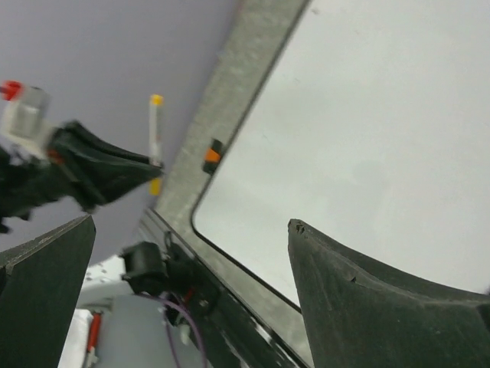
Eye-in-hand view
> Camera view: the whiteboard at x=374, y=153 left or right of the gripper?
Right.
> If the hand keeps moving straight where it points, how far until the fingertips are level with the whiteboard? Give it in cm.
16.0 centimetres more.
